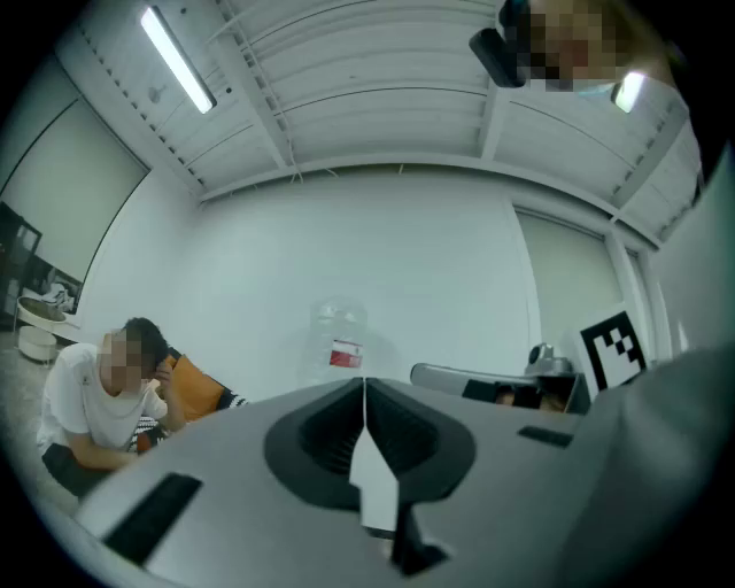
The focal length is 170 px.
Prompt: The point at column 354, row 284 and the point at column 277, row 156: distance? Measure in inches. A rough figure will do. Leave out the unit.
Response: 62

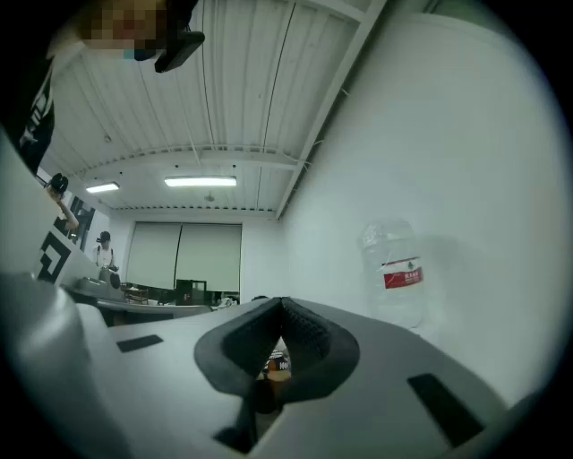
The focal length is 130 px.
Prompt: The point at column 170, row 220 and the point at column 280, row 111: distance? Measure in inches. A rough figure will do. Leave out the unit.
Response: 148

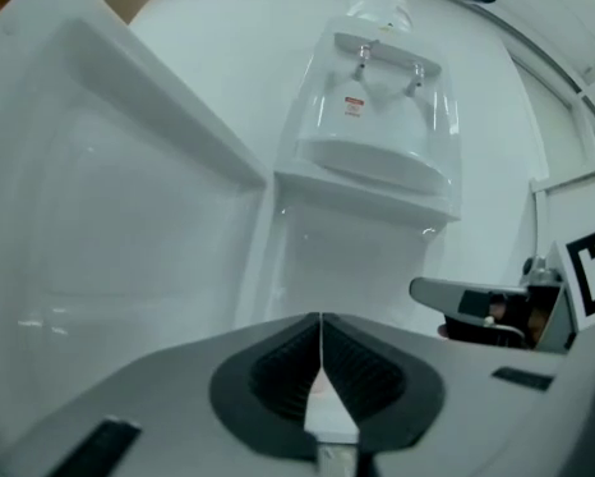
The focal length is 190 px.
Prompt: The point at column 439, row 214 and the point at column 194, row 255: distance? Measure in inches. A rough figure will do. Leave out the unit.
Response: 13

